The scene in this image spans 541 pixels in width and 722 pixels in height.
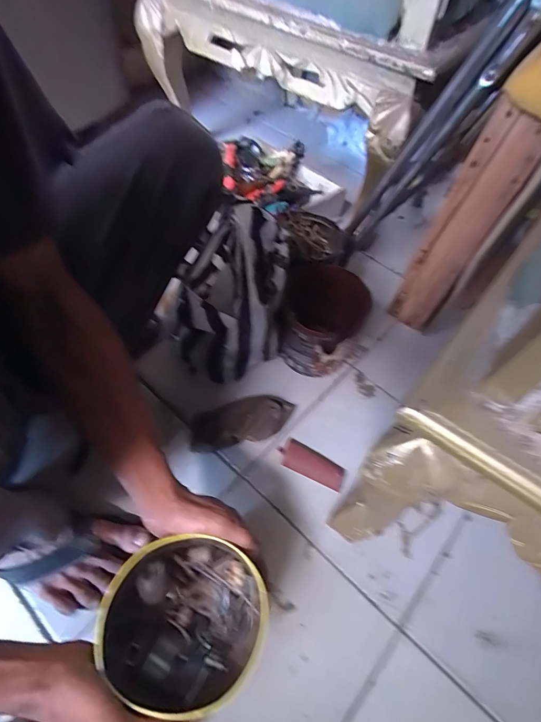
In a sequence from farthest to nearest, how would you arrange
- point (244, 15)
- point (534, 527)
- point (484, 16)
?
point (484, 16)
point (244, 15)
point (534, 527)

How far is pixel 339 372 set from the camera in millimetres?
689

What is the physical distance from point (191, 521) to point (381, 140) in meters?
0.693

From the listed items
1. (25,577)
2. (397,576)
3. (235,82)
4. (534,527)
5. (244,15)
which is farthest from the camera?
(235,82)

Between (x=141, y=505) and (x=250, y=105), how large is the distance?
1359 mm

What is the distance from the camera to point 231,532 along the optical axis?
1.213ft

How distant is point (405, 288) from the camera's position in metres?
0.709

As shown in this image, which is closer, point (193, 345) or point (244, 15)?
point (193, 345)

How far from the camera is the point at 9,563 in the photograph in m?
0.433

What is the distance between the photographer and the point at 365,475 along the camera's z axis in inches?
13.05

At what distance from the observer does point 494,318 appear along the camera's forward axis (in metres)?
0.266

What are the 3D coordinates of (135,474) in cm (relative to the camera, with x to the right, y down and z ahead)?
(-14.2, 12.1, 38.1)

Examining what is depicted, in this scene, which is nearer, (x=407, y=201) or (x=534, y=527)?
(x=534, y=527)

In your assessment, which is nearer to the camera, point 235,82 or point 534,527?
point 534,527

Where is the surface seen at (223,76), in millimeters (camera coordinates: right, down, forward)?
(-161, -985, 1339)

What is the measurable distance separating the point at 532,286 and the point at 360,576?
0.431 meters

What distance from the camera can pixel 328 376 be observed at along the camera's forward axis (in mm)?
679

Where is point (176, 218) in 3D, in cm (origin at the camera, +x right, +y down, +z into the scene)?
(-11.2, -16.8, 44.8)

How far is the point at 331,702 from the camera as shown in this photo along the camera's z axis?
0.404m

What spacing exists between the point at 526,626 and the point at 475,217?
0.596 metres

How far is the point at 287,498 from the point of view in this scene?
1.790ft

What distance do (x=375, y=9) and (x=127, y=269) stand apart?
0.576 m

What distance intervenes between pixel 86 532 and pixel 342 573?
1.143 feet
